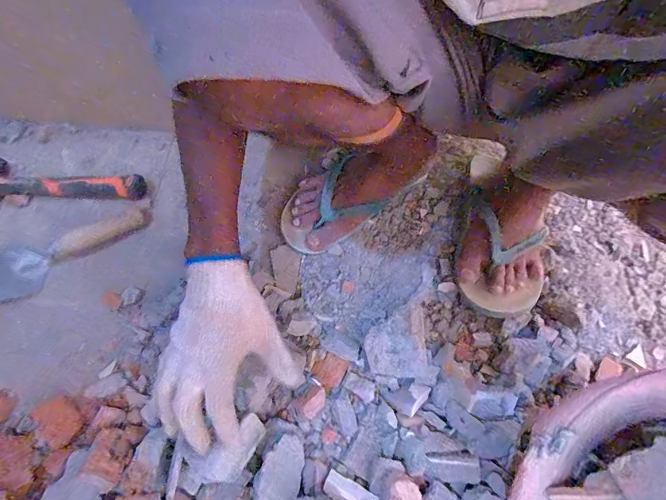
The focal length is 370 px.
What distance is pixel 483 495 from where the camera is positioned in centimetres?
38.6

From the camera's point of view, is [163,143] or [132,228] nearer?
[132,228]

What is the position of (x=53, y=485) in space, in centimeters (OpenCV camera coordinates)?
(-30.3, 25.5, 38.0)

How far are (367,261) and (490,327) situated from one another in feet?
0.605

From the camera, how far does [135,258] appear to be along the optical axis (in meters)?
0.533

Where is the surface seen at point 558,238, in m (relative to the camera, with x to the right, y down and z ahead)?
(0.335, -0.017, 0.586)

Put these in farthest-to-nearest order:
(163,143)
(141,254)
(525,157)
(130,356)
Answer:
1. (163,143)
2. (141,254)
3. (130,356)
4. (525,157)

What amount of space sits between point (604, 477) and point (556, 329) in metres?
0.202

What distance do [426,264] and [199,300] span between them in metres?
0.335

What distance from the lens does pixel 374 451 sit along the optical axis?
42.3 centimetres

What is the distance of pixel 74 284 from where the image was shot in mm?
505

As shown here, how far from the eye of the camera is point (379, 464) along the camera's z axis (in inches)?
15.96

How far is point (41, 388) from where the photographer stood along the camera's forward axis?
0.440m

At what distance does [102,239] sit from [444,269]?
508mm

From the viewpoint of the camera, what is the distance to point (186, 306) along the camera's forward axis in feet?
1.227

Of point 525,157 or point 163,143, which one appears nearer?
point 525,157

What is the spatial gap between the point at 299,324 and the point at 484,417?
24.0 cm

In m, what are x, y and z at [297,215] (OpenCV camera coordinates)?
(-0.055, -0.051, 0.551)

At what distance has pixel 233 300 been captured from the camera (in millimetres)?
364

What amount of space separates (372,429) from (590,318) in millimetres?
334

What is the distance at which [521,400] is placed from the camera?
1.491 feet

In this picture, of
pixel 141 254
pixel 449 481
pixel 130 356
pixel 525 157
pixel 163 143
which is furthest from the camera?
pixel 163 143

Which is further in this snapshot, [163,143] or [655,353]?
[163,143]
